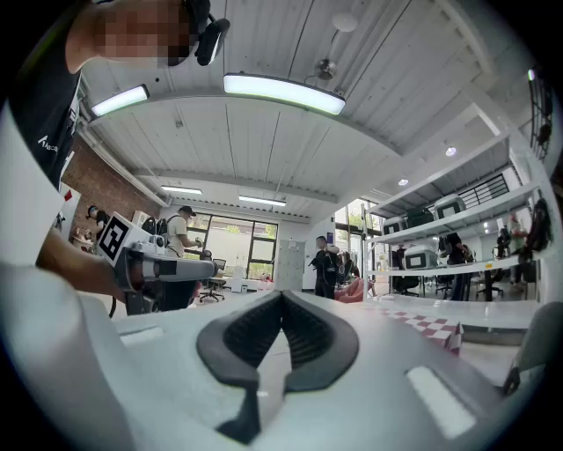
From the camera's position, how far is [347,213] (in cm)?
613.8

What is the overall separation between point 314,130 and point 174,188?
3.619m

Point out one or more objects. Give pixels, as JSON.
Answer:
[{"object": "cloth", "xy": [433, 327]}]

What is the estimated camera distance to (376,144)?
4.883 ft

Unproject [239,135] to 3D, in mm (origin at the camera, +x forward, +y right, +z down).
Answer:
(1855, -684, -1446)

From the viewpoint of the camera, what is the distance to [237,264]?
15.060 ft

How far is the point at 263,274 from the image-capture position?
4683 millimetres

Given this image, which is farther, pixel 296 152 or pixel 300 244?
pixel 300 244

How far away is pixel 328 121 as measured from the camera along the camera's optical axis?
133.8 cm

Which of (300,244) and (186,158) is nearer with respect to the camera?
(186,158)

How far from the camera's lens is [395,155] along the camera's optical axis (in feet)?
5.144

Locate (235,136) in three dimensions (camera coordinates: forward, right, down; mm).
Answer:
(1869, -763, -1448)

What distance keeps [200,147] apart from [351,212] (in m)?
6.549

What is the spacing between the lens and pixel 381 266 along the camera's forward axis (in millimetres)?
1398

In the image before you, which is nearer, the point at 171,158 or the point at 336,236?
the point at 171,158

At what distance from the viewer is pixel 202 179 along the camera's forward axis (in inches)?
111.48

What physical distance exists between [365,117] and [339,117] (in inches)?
15.04

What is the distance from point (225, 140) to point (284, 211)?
327.4 centimetres
